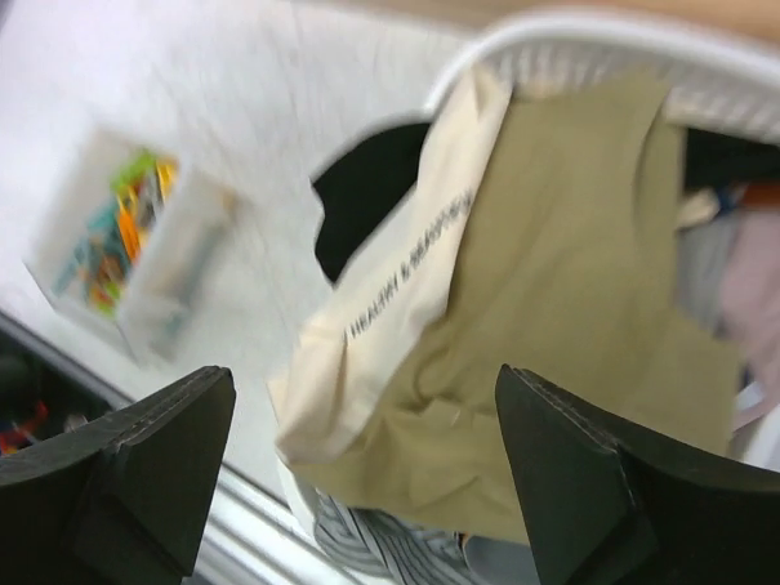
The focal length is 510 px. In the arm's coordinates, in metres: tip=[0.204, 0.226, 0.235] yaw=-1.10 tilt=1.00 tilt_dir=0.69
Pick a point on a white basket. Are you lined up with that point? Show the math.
White basket: at (723, 76)
Spot straight below the gripper: (426, 365)
Error right in the image ≈ 0.152 m
Error up in the image ≈ 0.157 m
Image right, in the arm's axes = (cos(yaw), sin(yaw)) = (cos(-1.10), sin(-1.10)) = (0.454, -0.891)
Image up, in the arm's axes = (-sin(yaw), cos(yaw)) = (0.891, 0.454)
Move = error right · image right + error up · image up = 0.152 · (0.454, -0.891) + 0.157 · (0.891, 0.454) = (0.209, -0.064) m
Goal = tip + move = (0.204, 0.226) + (0.209, -0.064) = (0.413, 0.162) m
Distance to move = √(0.209² + (-0.064)²) = 0.219 m
Lined up (within 0.02 m)? 0.219 ≥ 0.02, so no
